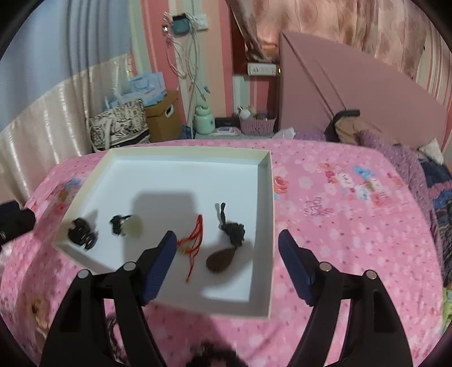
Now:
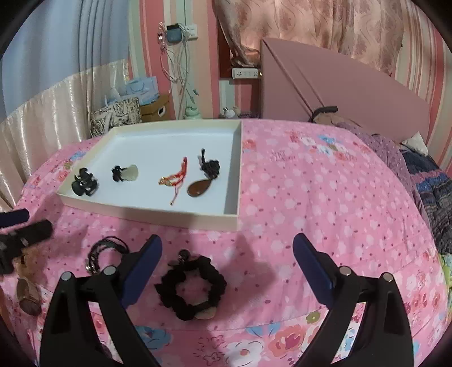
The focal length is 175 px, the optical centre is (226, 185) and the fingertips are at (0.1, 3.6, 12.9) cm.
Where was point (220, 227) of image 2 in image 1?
[246, 317]
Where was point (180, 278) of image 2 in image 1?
[204, 364]
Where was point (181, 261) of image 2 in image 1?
[204, 352]
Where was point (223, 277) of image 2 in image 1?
[246, 363]
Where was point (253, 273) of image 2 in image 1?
[276, 357]
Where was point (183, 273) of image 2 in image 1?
[207, 362]
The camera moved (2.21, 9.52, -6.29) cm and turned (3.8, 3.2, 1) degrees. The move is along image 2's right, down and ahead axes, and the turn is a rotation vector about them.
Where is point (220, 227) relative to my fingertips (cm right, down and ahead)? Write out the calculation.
Same point in image 1: (246, 317)
Lens distortion: too large to triangulate
Depth ≈ 19.2 cm
Right of the camera ≈ -0.7 cm
Down from the camera ≈ 4.8 cm
Offset = (right, down, depth) − fingertips = (-0.7, 4.8, 19.2) − (0.1, 3.6, 12.9) = (-0.8, 1.2, 6.3) cm
Is that point where the fingertips would close? no
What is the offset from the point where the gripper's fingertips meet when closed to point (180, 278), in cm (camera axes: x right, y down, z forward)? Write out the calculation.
Same point in image 1: (204, 364)
Lens distortion: too large to triangulate
Depth ≈ 14.9 cm
Right of the camera ≈ -4.5 cm
Down from the camera ≈ 9.1 cm
Offset = (right, down, depth) − fingertips = (-4.5, 9.1, 14.9) − (0.1, 3.6, 12.9) = (-4.6, 5.5, 2.0) cm
Is that point where the fingertips would close? no
